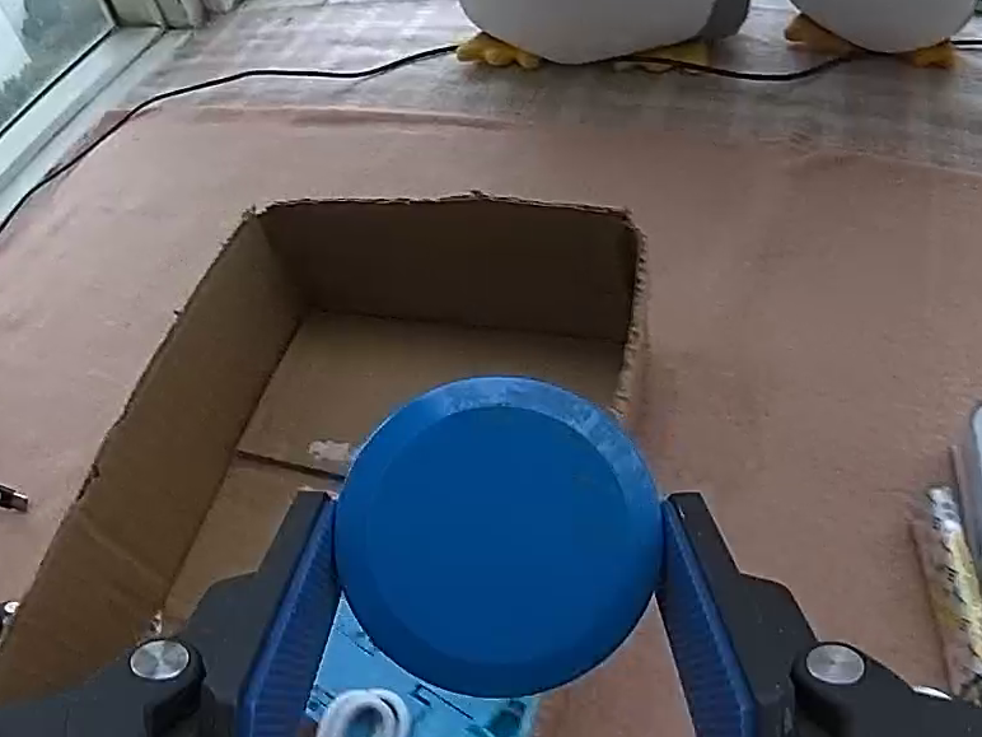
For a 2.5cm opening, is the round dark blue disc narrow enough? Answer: no
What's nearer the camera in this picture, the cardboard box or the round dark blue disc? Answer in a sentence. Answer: The closer one is the round dark blue disc.
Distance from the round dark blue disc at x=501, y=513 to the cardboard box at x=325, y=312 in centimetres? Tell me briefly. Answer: roughly 25.9cm
